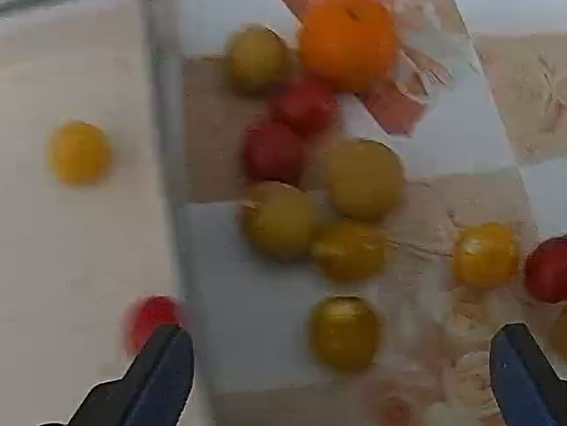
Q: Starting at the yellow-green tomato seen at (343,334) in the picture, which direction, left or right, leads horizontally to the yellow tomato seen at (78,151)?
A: Left.
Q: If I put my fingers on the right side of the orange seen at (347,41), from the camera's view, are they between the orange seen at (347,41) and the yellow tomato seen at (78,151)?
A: No.
